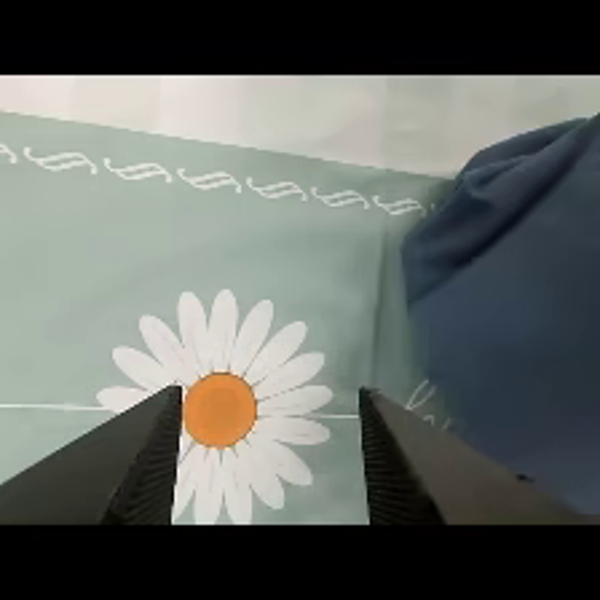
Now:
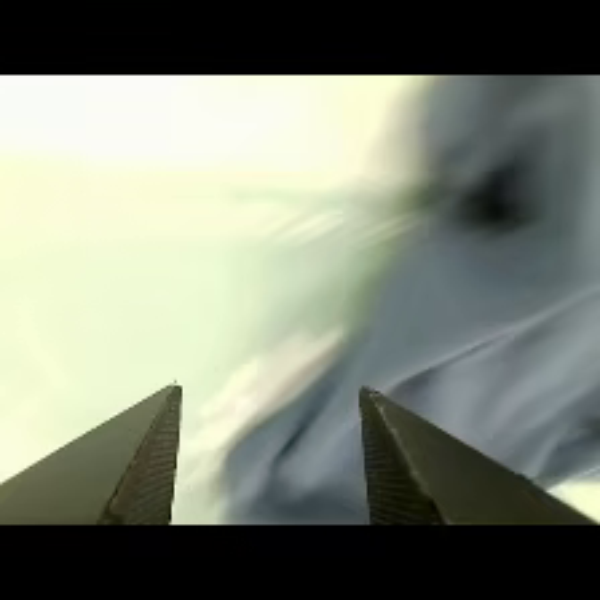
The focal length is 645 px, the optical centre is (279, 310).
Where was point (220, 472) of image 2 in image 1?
hidden
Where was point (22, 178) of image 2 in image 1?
out of view
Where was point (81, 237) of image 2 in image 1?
out of view
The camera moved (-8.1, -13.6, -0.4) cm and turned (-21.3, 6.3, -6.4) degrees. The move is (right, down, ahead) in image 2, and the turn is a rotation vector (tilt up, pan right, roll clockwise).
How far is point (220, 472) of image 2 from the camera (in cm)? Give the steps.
In image 1: hidden, so can't triangulate
Depth by eye ~ 30.7 cm
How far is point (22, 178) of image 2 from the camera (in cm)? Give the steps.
In image 1: out of view, so can't triangulate
Depth by eye ~ 21.7 cm
